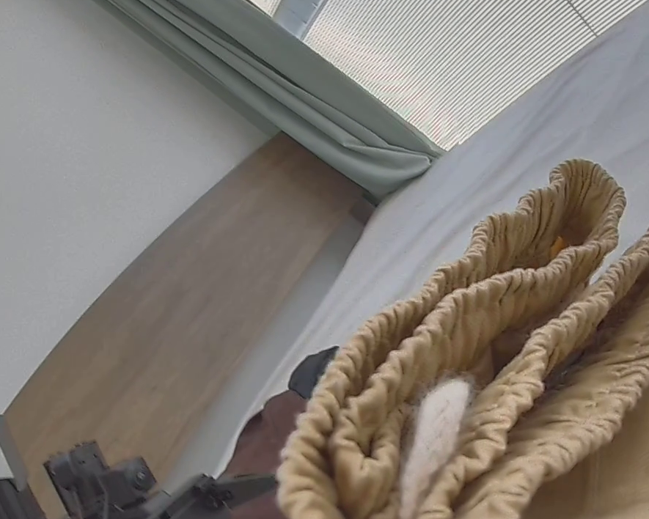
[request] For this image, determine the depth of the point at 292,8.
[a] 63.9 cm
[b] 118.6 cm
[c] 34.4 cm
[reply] [b]
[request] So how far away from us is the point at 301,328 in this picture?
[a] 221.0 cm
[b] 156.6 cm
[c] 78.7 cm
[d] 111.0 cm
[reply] [d]
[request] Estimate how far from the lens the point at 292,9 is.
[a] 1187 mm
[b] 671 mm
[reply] [a]
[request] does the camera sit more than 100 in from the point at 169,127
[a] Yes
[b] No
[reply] [b]
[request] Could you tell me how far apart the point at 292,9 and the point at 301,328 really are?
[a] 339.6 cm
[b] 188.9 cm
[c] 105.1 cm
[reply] [c]
